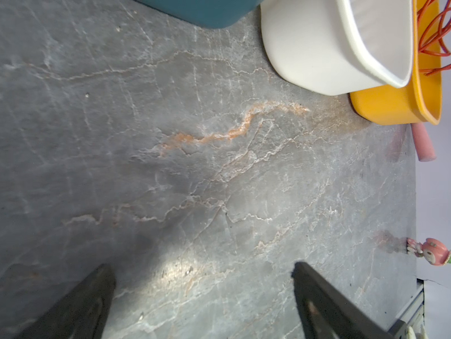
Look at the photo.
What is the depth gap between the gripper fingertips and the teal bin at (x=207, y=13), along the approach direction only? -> Around 0.077 m to go.
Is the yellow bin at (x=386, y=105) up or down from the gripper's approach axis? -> In the tool frame, the vertical direction toward the yellow bin at (x=386, y=105) is up.
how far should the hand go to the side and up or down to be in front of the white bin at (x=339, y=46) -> Jog 0.092 m to the right and 0.098 m up.
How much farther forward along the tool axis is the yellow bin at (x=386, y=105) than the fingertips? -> Around 0.175 m forward.
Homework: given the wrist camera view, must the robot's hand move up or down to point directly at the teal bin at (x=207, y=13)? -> Nudge it up.
